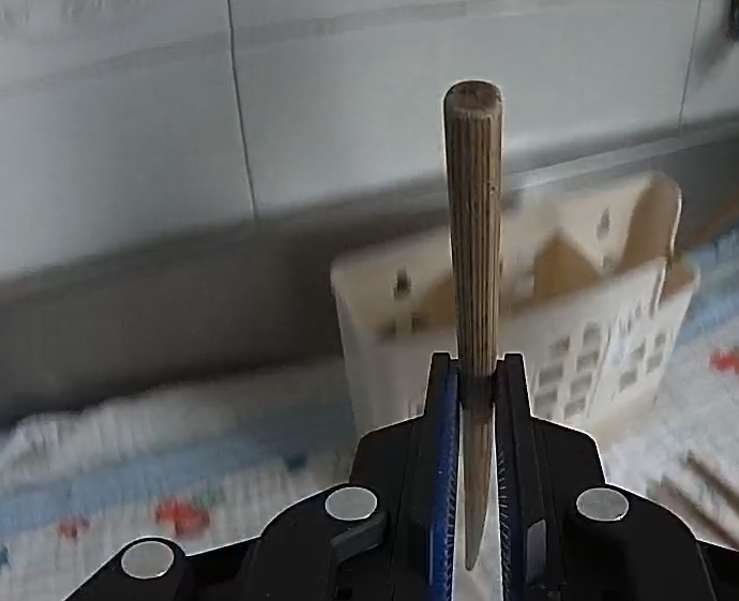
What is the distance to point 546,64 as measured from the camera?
1.294 ft

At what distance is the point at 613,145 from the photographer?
0.444 metres

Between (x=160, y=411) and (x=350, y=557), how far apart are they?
0.339 meters

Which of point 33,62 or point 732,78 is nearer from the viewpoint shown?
point 33,62

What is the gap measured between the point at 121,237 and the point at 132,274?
2.9 cm

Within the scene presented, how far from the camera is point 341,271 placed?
297mm

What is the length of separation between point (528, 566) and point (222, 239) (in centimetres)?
32.7

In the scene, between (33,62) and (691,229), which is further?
(691,229)

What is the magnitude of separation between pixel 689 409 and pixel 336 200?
0.264 metres

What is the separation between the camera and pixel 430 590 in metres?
0.071

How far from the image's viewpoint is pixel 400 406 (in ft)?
0.964

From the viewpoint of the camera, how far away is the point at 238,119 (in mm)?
351

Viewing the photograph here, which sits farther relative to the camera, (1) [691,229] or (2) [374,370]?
(1) [691,229]

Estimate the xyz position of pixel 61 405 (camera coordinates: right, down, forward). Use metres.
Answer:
(-0.199, 0.072, 0.389)

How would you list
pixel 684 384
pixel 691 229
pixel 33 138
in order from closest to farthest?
pixel 33 138, pixel 684 384, pixel 691 229

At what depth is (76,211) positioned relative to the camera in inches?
13.75

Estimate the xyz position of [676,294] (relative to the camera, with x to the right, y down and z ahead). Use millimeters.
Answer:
(162, 0, 325)

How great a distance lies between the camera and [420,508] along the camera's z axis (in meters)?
0.082

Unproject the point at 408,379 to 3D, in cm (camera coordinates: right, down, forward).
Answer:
(1.6, 3.4, 28.0)

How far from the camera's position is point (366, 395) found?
30.6cm

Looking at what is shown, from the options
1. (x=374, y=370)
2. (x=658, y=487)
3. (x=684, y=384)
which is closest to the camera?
(x=374, y=370)

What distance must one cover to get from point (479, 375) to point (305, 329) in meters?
0.304

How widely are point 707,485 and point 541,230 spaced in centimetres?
18.7
